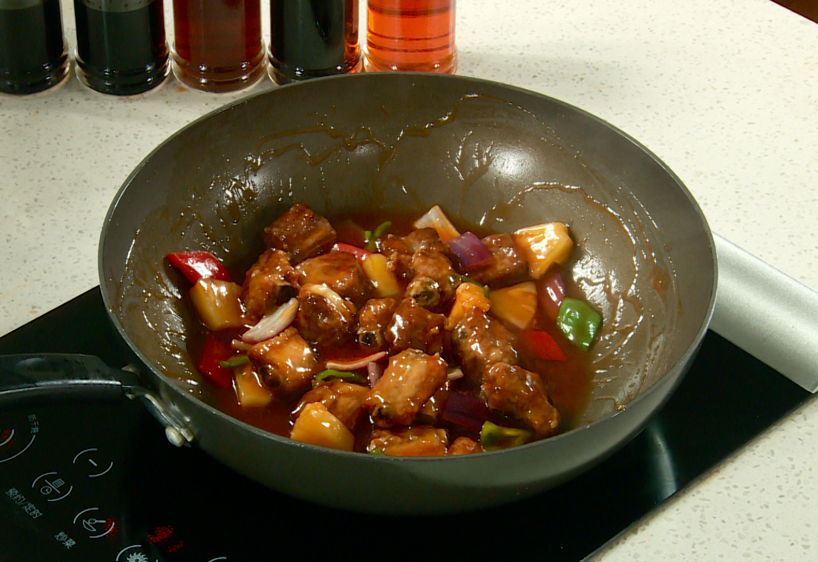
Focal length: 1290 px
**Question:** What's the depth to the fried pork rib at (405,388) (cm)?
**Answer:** 62 cm.

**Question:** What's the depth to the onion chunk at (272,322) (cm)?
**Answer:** 69 cm.

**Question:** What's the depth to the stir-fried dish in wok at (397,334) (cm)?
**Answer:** 67 cm.

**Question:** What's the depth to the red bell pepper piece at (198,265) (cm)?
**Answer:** 70 cm.

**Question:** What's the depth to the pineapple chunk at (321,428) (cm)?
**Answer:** 62 cm.

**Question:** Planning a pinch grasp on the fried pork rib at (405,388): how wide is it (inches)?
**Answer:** About 1 in across.

